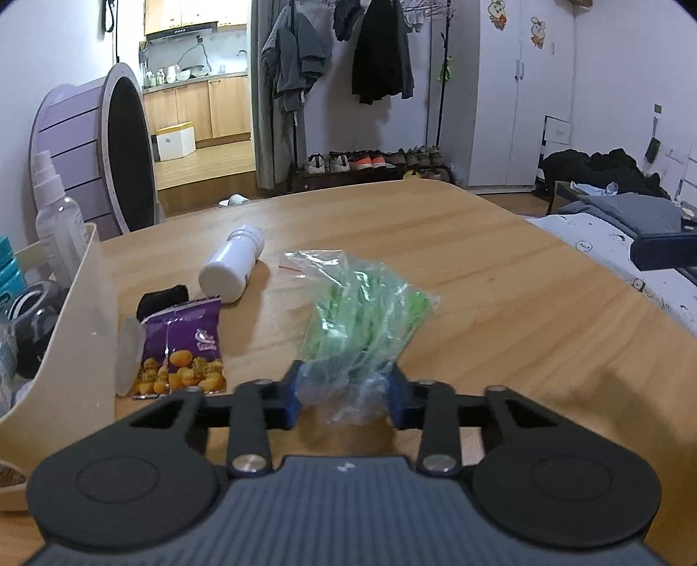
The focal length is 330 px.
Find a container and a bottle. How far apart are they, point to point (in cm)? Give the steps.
Container: pixel (82, 331), depth ≈ 11.9 cm
Bottle: pixel (233, 266), depth ≈ 21.1 cm
Difference across the image ≈ 6.3 cm
Depth difference = 21.1 - 11.9 = 9.2 cm
Straight-line distance = √(difference across the image² + depth difference²) = √(6.3² + 9.2²) = 11.2 cm
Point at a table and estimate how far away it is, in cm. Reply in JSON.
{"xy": [501, 279], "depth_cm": 25.4}
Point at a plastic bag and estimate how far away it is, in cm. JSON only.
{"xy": [361, 318], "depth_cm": 16.6}
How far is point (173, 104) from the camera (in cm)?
254.2
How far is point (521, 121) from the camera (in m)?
1.804
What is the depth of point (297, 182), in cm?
181.2
